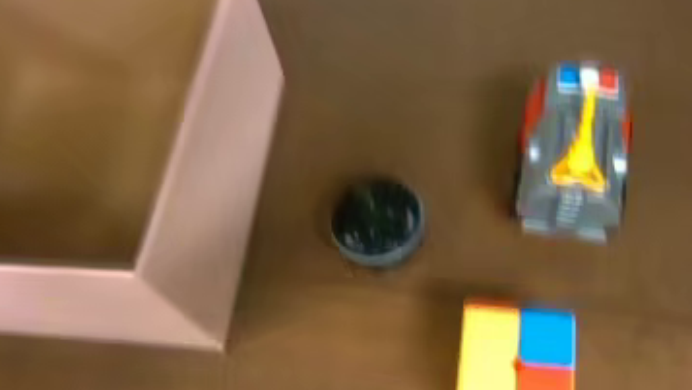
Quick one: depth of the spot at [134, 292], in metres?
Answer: 0.271
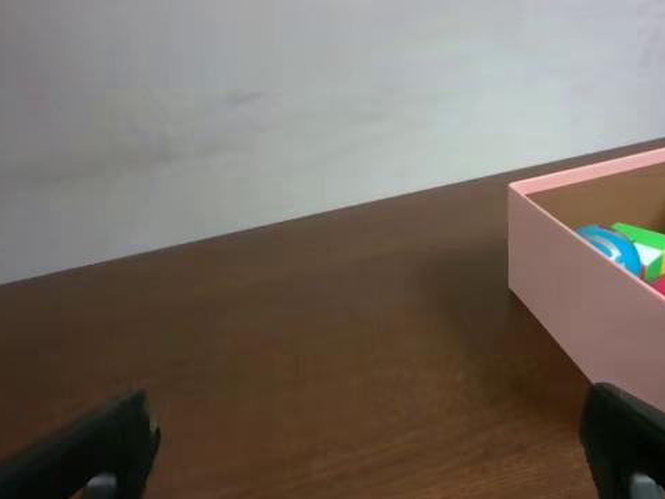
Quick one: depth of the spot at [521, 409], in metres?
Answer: 0.286
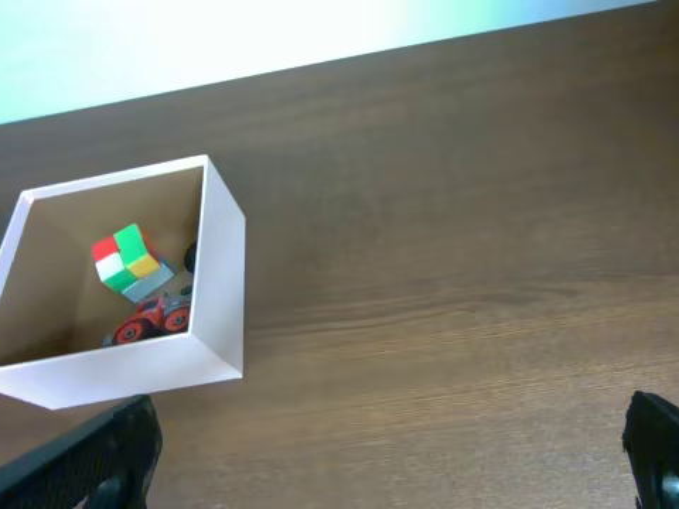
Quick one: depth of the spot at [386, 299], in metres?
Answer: 0.442
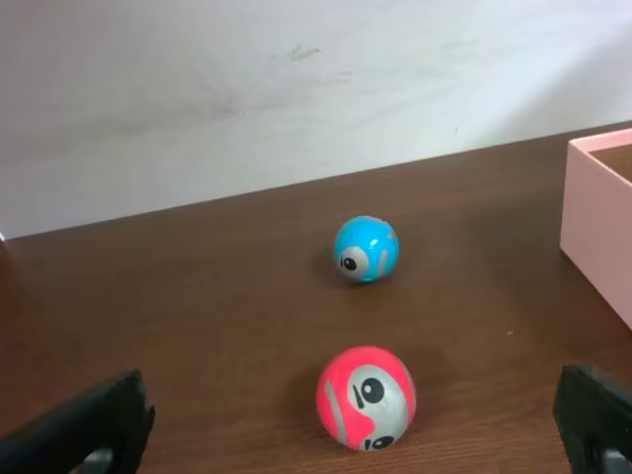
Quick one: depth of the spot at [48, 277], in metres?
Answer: 0.557
